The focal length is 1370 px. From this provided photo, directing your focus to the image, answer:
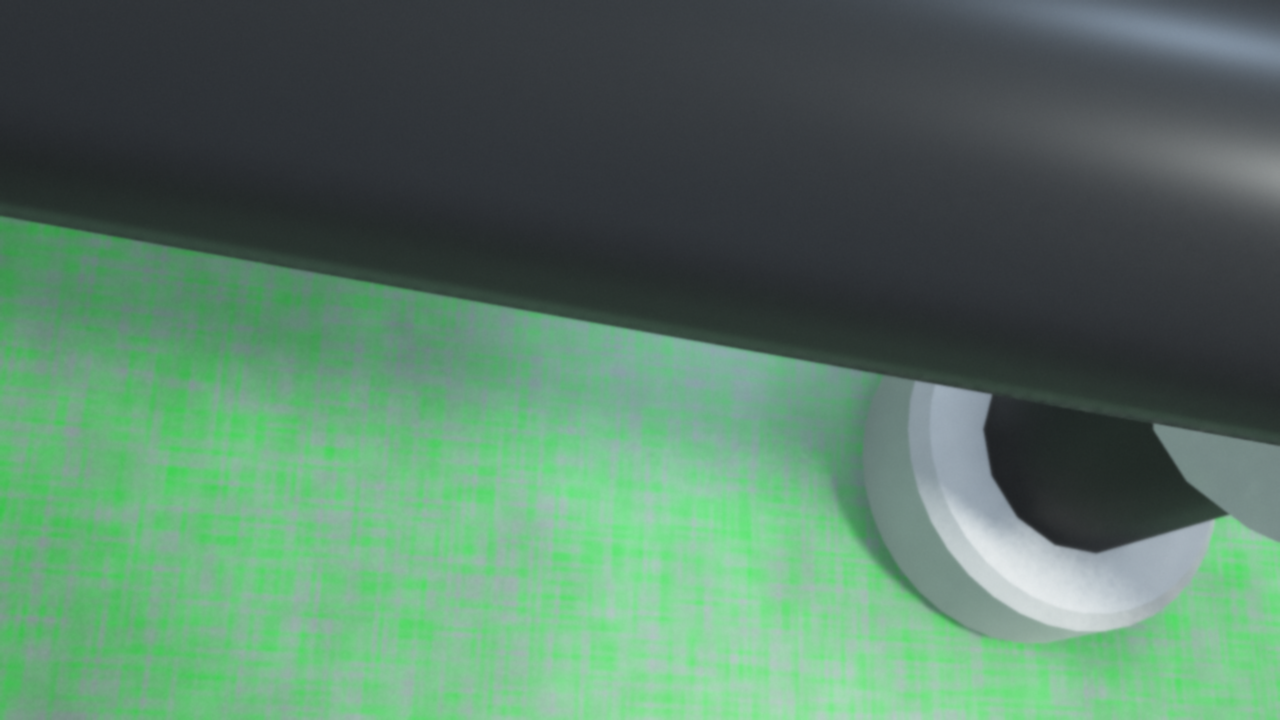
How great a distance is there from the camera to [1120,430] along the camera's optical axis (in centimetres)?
30.3

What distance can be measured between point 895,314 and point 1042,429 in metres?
0.20

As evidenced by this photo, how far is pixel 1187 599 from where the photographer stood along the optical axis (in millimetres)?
399

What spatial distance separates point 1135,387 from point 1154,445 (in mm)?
162

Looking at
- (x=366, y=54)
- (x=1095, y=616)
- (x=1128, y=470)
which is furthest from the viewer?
(x=1095, y=616)

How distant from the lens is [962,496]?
1.139ft

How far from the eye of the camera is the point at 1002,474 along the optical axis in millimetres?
347

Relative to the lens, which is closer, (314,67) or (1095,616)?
(314,67)

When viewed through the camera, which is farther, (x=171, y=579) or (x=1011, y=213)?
(x=171, y=579)

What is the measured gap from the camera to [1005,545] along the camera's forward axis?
0.35 metres

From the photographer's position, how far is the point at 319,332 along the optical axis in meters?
0.35

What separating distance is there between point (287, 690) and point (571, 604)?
7.2cm

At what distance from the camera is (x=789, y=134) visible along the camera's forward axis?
127 millimetres

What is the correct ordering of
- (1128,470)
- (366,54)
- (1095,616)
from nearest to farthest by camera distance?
(366,54)
(1128,470)
(1095,616)

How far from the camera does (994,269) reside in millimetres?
134

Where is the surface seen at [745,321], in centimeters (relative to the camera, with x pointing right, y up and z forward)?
(1.1, 0.4, 14.2)

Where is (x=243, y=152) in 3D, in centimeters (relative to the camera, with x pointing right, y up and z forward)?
(-3.7, 1.9, 12.6)

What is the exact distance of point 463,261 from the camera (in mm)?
137

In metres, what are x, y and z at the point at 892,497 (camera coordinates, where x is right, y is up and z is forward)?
(0.067, -0.036, 0.361)

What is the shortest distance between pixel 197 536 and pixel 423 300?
82 millimetres

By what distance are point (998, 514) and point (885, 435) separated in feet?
0.12

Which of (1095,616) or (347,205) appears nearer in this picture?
(347,205)

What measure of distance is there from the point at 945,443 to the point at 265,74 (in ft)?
0.85
